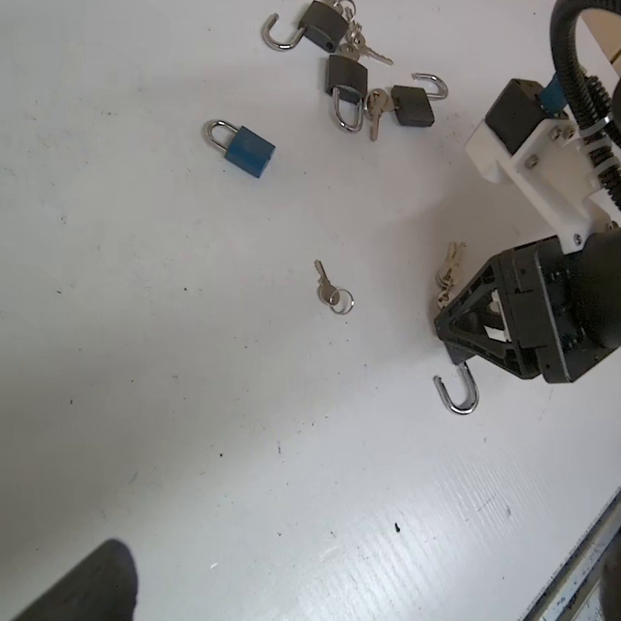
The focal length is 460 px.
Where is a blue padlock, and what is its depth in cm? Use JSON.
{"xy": [249, 151], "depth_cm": 29.5}
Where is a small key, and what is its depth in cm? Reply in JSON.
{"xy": [379, 99], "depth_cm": 36.0}
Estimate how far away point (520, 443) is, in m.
0.324
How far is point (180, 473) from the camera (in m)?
0.233
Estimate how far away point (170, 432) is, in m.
0.237
